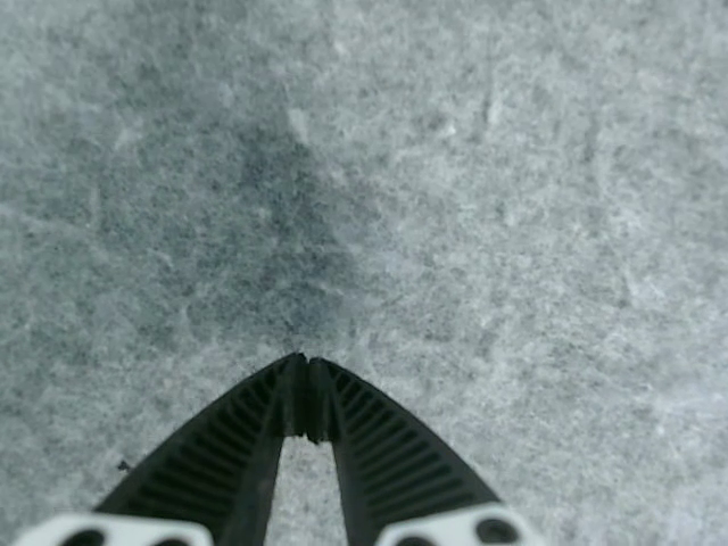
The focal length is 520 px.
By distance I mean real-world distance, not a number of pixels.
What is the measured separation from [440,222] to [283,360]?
5.5 cm

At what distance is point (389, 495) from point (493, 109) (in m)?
0.102

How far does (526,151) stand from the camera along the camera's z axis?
0.140 m

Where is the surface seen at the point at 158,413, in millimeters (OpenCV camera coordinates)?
(-52, 39, 138)

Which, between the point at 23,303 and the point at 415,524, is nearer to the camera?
the point at 415,524

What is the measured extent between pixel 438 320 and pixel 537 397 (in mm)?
34

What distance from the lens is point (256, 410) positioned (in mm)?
106

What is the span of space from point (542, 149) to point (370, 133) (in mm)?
47

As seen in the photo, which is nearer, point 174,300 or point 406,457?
point 406,457

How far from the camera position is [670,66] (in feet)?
0.462

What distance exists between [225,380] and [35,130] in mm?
84

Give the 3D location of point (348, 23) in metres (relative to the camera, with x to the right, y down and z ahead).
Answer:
(-0.002, -0.066, 0.139)

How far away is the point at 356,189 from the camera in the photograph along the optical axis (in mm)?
139

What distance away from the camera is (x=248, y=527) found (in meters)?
0.083

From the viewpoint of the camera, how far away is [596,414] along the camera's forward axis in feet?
0.460

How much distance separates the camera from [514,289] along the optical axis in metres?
0.139

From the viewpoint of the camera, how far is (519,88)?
0.140 m

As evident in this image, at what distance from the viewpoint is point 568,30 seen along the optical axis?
0.140 metres

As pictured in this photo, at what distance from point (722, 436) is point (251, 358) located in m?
0.130

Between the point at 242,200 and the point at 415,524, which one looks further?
the point at 242,200

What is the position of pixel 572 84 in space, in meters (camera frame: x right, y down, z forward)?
(0.058, -0.050, 0.140)
